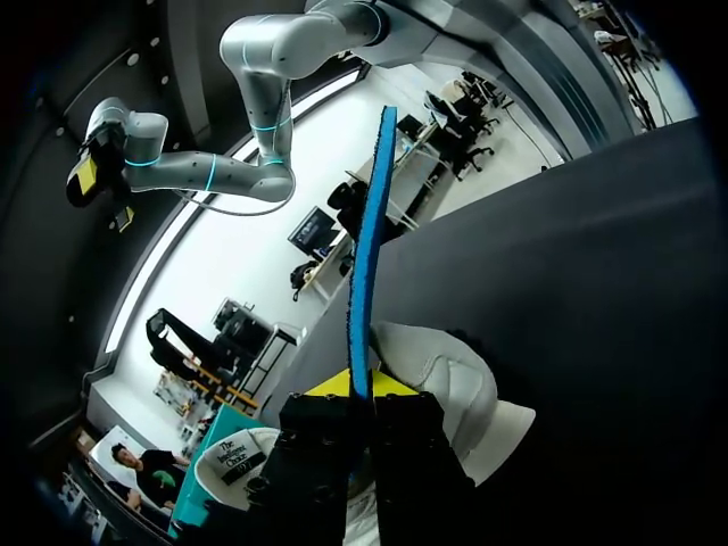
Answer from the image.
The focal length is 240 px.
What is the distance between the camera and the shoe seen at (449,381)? Roughly 122 mm
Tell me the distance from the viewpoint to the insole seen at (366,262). Roughly 94 mm
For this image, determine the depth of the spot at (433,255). Roughly 412 mm
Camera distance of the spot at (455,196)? Roughly 2693 mm
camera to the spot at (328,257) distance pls Roughly 2518 mm
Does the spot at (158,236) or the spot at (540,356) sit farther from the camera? The spot at (158,236)
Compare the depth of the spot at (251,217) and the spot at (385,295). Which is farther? The spot at (251,217)
